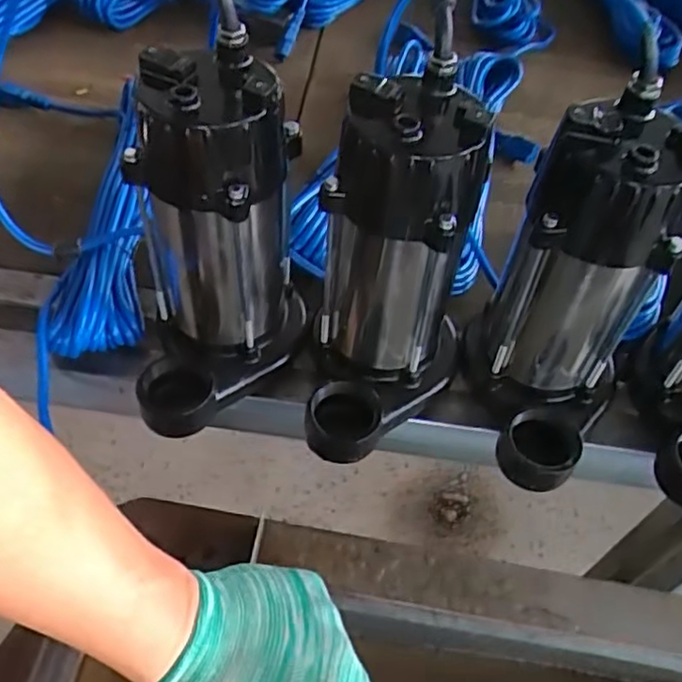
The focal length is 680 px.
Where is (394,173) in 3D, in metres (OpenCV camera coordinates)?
(0.031, -0.097, 0.394)

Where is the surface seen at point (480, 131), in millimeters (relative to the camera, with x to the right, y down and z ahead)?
(79, -118, 384)

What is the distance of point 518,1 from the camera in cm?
88.4

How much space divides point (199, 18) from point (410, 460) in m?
0.912

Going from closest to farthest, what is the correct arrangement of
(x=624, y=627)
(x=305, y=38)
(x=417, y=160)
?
(x=417, y=160)
(x=624, y=627)
(x=305, y=38)

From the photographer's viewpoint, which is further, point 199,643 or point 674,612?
point 674,612

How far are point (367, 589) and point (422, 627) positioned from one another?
0.197 feet

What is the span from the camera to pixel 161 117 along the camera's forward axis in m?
0.390

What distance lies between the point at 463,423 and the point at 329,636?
23.3 centimetres

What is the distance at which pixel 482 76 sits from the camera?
79.2 centimetres

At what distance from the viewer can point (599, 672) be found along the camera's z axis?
1.686 ft

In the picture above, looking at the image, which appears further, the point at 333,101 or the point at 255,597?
the point at 333,101

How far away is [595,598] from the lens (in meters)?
0.471

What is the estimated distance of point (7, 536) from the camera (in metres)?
0.263

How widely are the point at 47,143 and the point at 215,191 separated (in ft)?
1.398

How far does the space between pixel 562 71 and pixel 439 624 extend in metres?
0.670

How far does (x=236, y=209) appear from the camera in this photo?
0.412m

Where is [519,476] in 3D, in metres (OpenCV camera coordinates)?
(0.130, 0.098, 0.495)

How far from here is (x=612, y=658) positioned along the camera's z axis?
0.484 m

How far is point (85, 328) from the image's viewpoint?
548 mm

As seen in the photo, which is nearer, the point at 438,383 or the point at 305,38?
the point at 438,383

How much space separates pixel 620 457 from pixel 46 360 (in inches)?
18.45

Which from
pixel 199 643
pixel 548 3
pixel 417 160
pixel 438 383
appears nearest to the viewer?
pixel 199 643
